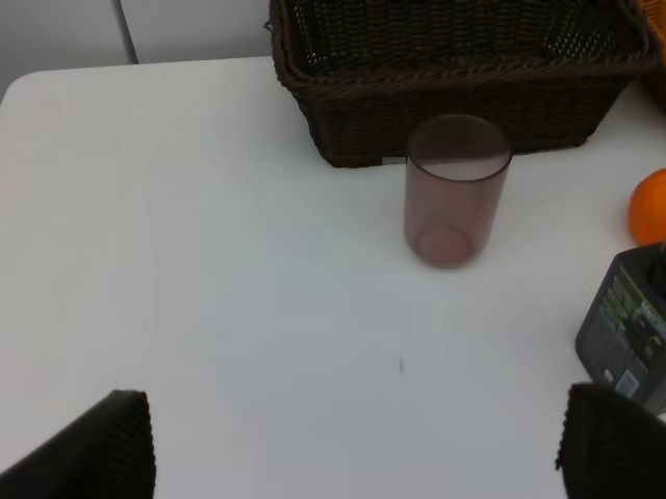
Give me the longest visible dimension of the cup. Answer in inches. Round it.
~4 inches.
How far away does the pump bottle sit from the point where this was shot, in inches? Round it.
~14 inches.
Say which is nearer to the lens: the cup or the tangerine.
The cup.
